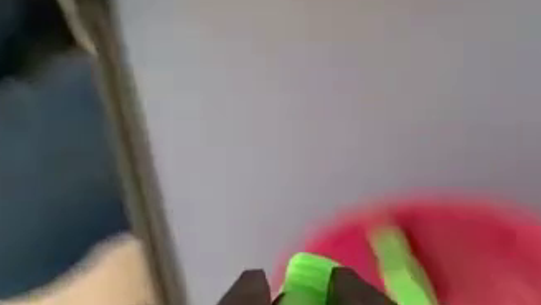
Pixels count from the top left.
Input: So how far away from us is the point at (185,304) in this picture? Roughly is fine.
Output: 10 in
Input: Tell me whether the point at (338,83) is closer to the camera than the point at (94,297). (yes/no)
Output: yes
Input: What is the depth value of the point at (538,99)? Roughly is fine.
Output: 7 in
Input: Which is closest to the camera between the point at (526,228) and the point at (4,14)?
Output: the point at (526,228)
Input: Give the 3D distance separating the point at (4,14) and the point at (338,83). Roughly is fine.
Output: 20 in
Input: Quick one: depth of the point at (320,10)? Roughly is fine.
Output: 8 in
